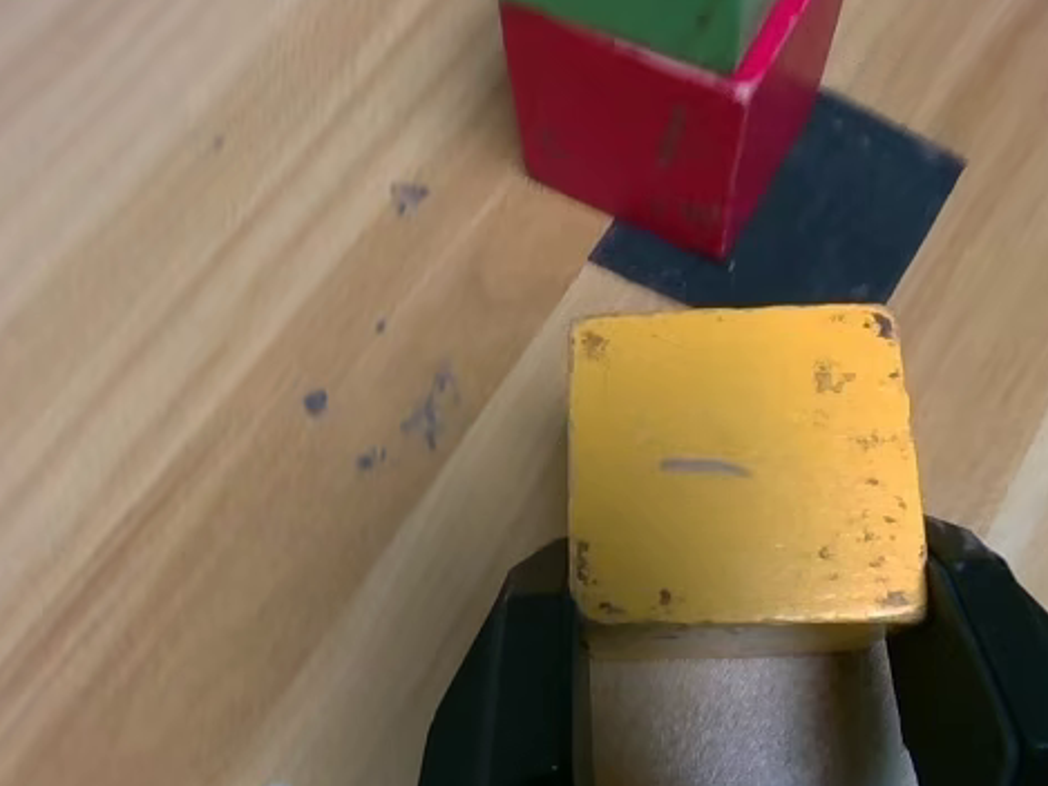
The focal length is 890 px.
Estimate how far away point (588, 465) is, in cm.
11.2
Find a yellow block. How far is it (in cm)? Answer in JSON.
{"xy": [747, 474], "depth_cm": 11.0}
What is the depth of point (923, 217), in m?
0.154
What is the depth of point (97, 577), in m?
0.138
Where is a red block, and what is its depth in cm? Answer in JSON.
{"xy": [658, 117], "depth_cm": 13.1}
